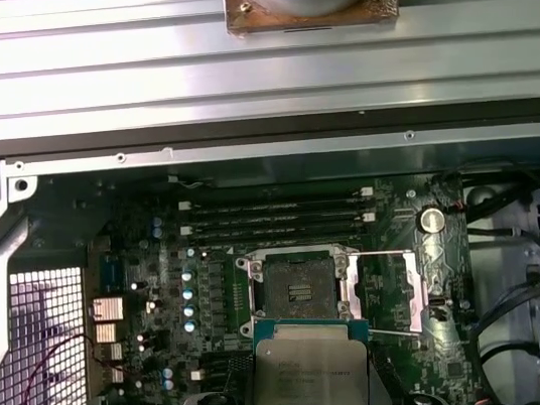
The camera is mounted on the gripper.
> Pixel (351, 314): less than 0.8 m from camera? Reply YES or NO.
YES
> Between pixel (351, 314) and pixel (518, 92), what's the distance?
approximately 0.247 m
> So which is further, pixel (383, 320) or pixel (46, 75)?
pixel (46, 75)
